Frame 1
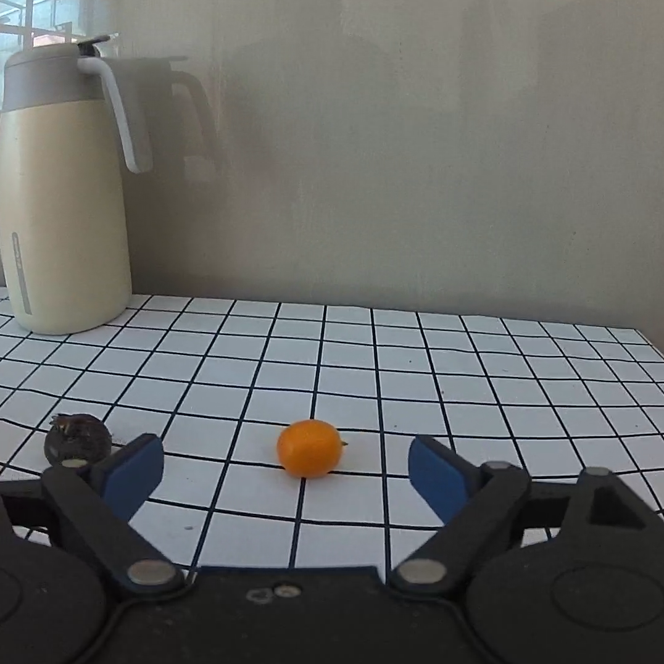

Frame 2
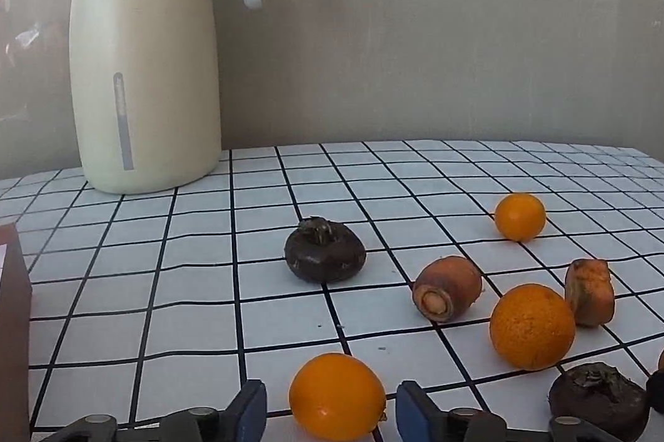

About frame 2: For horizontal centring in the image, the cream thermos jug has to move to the right.
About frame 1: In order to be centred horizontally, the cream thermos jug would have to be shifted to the right.
